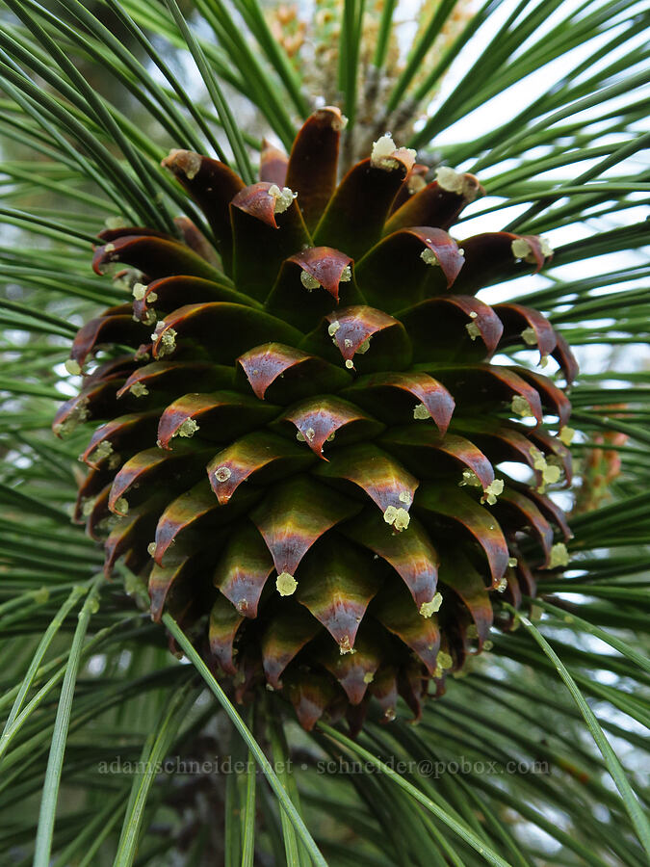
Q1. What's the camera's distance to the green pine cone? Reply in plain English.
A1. The camera is separated from the green pine cone by 12.0 centimetres.

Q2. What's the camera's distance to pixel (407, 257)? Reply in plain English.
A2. The camera is separated from pixel (407, 257) by 12.7 centimetres.

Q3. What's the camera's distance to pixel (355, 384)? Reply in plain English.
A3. The camera is separated from pixel (355, 384) by 12.9 centimetres.

